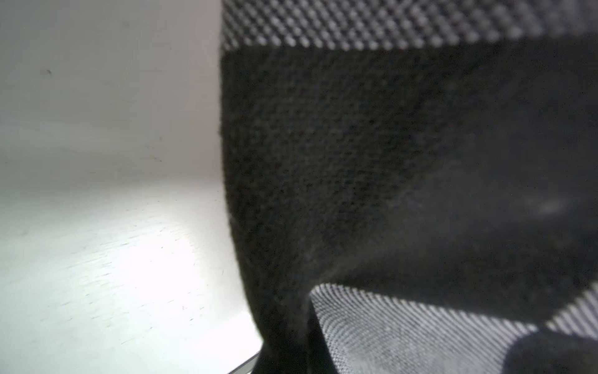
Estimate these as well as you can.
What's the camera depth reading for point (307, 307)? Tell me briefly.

Roughly 7.8 centimetres from the viewpoint.

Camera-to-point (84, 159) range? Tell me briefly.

The camera is 11.2 centimetres from point (84, 159).

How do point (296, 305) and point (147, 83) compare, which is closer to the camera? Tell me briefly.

Going with point (296, 305).

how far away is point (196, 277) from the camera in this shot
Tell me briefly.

The camera is 16.1 centimetres from point (196, 277).

